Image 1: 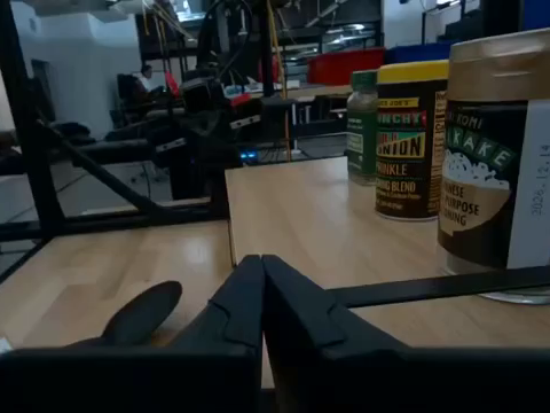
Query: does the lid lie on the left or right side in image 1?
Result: right
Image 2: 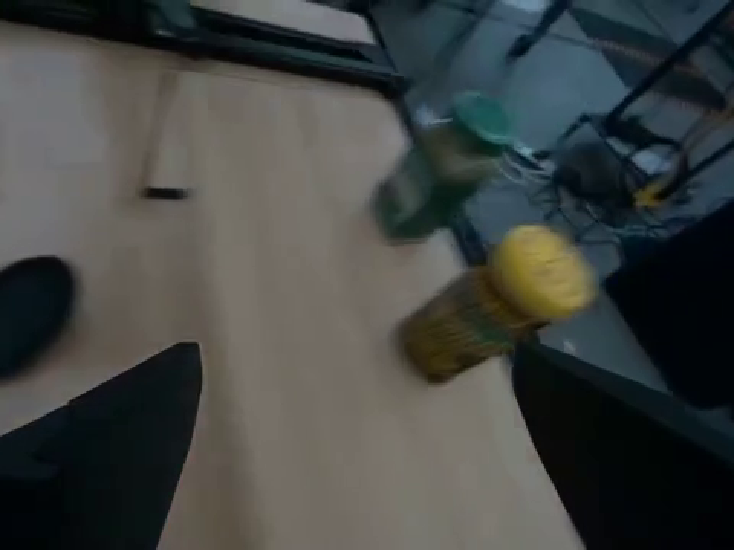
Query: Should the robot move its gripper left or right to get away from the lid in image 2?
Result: left
